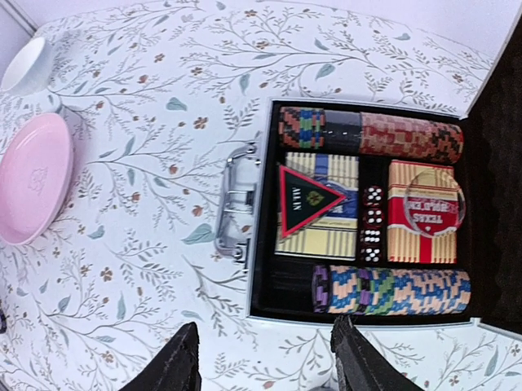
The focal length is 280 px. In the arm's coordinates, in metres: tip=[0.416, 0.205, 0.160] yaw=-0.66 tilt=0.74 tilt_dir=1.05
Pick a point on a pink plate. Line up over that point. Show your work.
Pink plate: at (37, 162)
Going straight down, the gripper lands at: (286, 302)
Gap right in the picture ≈ -0.357 m
Gap up in the picture ≈ 0.168 m
Picture right, in the arm's axes = (cos(yaw), sin(yaw)) = (cos(-0.66), sin(-0.66)) = (0.790, -0.613)
Picture up, in the arm's axes = (-sin(yaw), cos(yaw)) = (0.613, 0.790)
Move = gap right * picture right + gap up * picture up = -0.357 * (0.790, -0.613) + 0.168 * (0.613, 0.790) = (-0.179, 0.352) m
Target = tip + move = (0.416, 0.205) + (-0.179, 0.352) = (0.237, 0.557) m
Distance to move = sqrt((-0.179)^2 + 0.352^2) = 0.395 m
Already lined up (within 0.02 m)? 0.395 >= 0.02, so no
